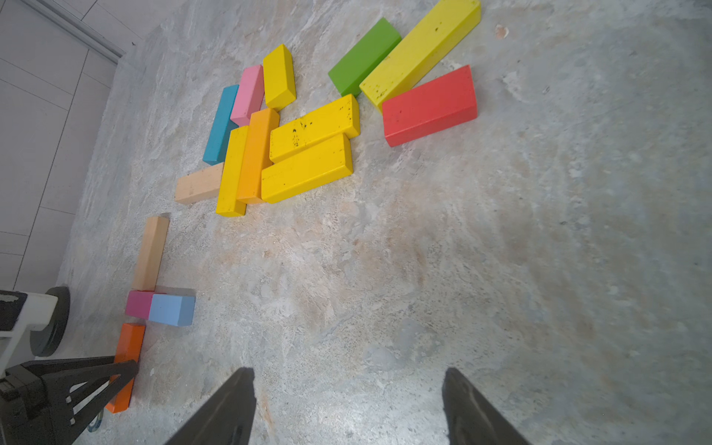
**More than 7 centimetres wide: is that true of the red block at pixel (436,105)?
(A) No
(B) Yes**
(A) No

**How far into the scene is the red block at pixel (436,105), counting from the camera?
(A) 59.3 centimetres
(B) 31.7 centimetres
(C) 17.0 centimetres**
(C) 17.0 centimetres

